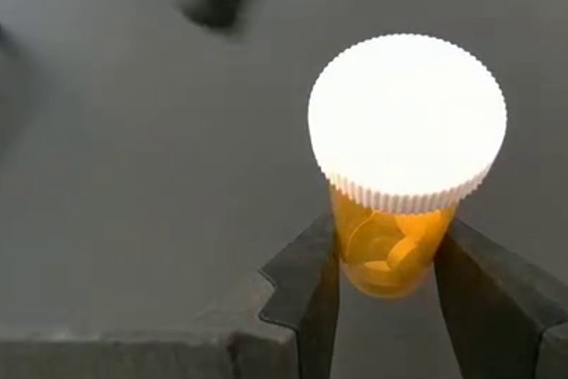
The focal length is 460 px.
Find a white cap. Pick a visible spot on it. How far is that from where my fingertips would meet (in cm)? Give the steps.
Where the fingertips would meet: at (384, 241), depth ≈ 11.0 cm
White cap: at (408, 107), depth ≈ 6.7 cm
Ahead = object depth − fingertip depth = 6.7 − 11.0 = -4.3 cm
Right of the fingertips ≈ 0.0 cm
Down from the fingertips ≈ -2.7 cm
Distance = √(ahead² + right² + down²) = √((-4.3)² + 0.0² + (-2.7)²) = 5.1 cm
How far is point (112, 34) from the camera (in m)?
0.230
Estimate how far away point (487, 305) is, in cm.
7.3
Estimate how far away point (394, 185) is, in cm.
6.2
